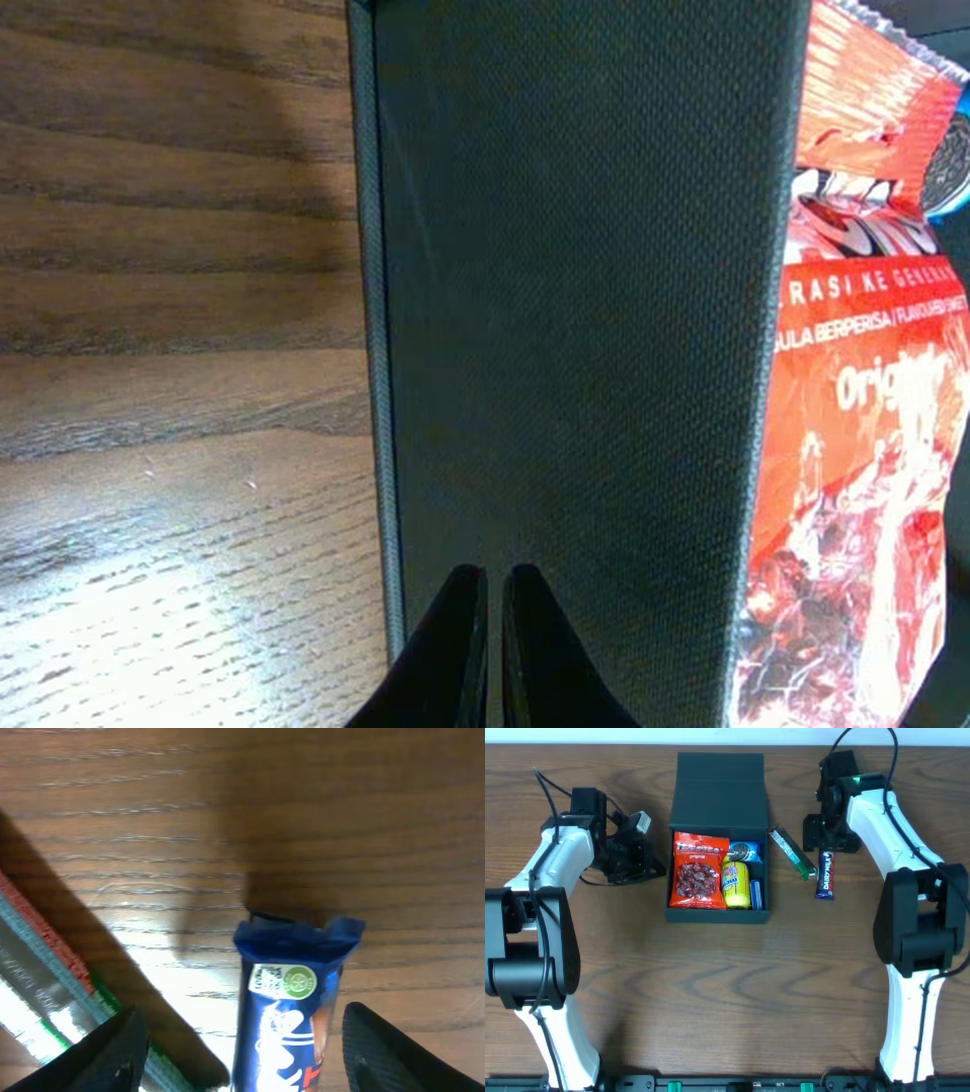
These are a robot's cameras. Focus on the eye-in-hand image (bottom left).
Input: Robot, how far forward along the gripper's pointing direction is the green bar near (2,961) from your fingertips, in centimetres?
Output: 1.0
Input: What vertical jog, in the gripper's own frame, puts the fingertips in line with the green bar near (2,961), in centimetres? Count up as positive.
Output: 1.6
Input: Work out how far left or right the blue chocolate bar near (285,1021) is from the claw. (in centimetres) Use signs: + is right.
Output: 1.4
Input: what sideways move puts the gripper in line with the green bar near (2,961), in centimetres? Use signs: + is right.
Output: -7.1
